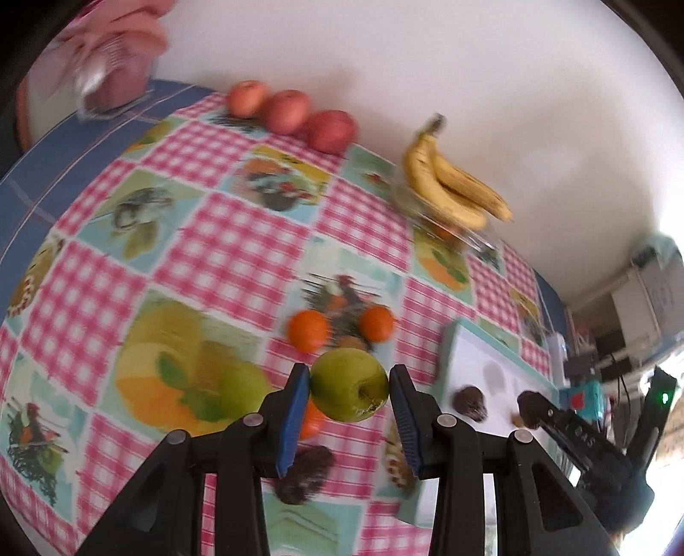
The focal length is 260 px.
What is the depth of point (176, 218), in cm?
21.3
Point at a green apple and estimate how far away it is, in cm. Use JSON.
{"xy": [350, 387], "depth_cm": 10.2}
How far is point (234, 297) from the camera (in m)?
0.213
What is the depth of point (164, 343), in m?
0.170
